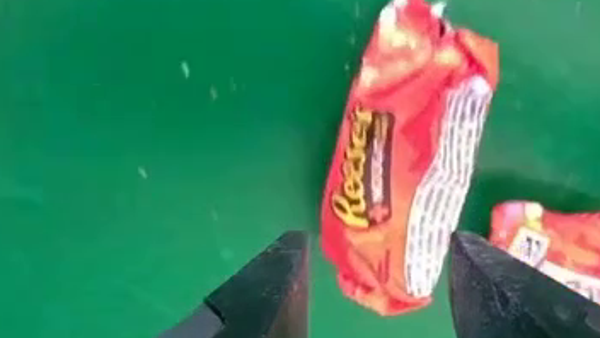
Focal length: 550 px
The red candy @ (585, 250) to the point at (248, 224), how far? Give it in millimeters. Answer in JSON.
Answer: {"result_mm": 93}
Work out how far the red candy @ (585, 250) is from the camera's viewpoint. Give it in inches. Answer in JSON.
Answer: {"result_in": 5.7}
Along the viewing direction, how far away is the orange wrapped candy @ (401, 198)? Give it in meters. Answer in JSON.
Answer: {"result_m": 0.132}
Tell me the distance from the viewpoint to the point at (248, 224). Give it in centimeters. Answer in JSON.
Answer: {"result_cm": 15.5}
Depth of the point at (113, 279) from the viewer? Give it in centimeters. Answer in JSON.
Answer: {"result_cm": 15.8}
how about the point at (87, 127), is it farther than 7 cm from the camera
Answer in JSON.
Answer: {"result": true}
